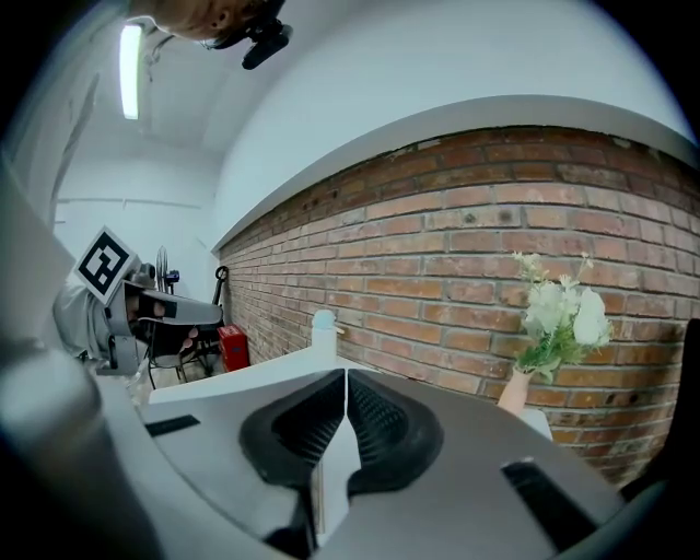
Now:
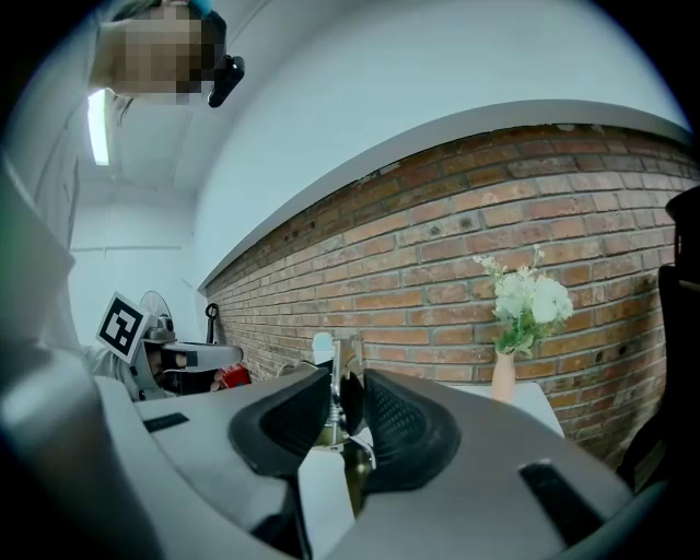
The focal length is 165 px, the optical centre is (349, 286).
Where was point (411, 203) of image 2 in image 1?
[448, 185]
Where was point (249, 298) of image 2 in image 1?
[259, 264]
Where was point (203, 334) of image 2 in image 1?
[211, 295]
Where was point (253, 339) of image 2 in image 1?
[256, 307]
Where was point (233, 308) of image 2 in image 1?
[242, 273]
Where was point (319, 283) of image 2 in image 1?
[332, 258]
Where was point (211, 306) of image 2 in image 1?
[222, 269]
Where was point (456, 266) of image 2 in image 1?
[487, 262]
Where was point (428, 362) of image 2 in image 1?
[433, 364]
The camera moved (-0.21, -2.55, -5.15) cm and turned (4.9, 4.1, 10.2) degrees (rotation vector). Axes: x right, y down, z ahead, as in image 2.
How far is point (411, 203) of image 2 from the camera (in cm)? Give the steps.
Same point in image 1: (448, 185)
Lens distortion: too large to triangulate
Depth by eye: about 43.9 cm
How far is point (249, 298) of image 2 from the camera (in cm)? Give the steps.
Same point in image 1: (259, 264)
Lens distortion: too large to triangulate
Depth by eye: about 106.2 cm
